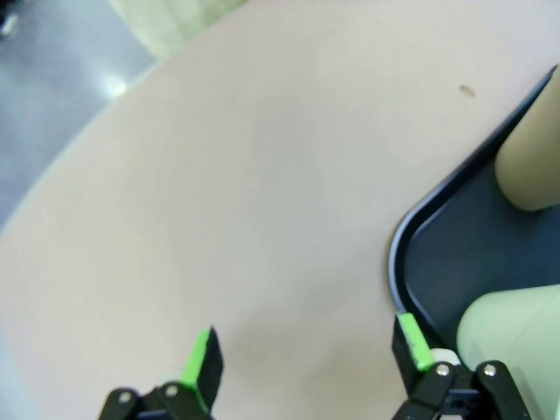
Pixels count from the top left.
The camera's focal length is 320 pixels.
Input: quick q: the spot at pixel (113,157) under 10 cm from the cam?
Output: no
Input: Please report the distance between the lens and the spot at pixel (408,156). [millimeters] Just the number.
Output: 241
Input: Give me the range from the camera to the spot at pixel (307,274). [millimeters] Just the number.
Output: 241
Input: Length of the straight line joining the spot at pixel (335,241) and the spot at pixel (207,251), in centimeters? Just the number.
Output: 10.5
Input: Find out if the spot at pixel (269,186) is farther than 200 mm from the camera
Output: yes
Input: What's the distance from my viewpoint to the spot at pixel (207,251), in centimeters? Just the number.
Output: 26.0
